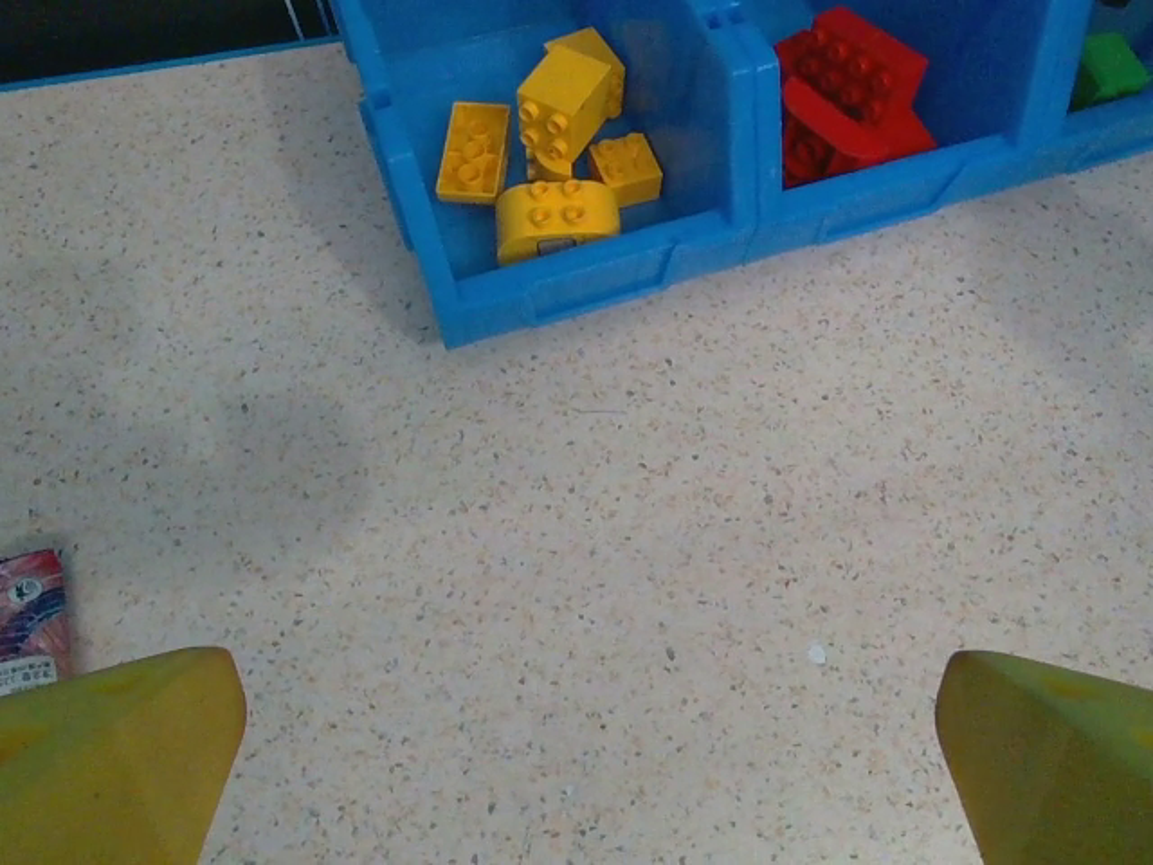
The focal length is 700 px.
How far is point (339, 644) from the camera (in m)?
0.30
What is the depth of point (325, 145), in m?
0.41
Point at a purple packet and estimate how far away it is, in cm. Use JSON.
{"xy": [26, 622], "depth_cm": 28.2}
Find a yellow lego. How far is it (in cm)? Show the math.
Location: (550, 145)
Edges: (552, 163), (569, 49)
Span in the image = sqrt((569 - 552)^2 + (163 - 49)^2) = 115 px
True span: about 5.5 cm
Distance = focal length * true span / span in the image = 700 * 5.5 / 115 = 33.5 cm
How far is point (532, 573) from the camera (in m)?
0.31
